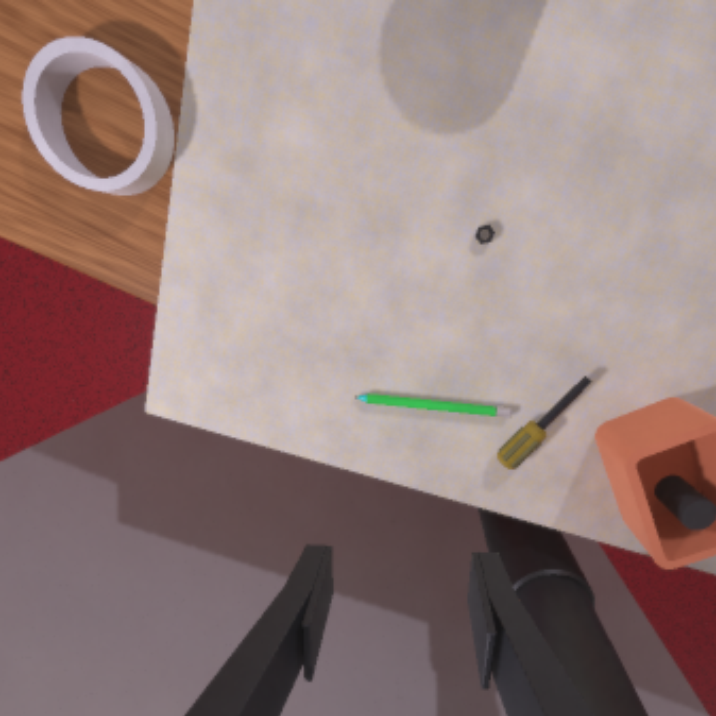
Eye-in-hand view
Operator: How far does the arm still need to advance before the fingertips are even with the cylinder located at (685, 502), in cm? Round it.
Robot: About 20 cm
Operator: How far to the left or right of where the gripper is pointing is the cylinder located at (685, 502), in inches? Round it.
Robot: Right: 9 in
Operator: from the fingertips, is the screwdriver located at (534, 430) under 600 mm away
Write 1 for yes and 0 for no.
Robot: 1
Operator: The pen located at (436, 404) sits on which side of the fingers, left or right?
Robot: Right
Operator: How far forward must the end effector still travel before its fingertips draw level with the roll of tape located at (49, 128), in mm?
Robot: About 228 mm
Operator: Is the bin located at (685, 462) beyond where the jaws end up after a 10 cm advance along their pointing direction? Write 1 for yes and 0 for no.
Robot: 1
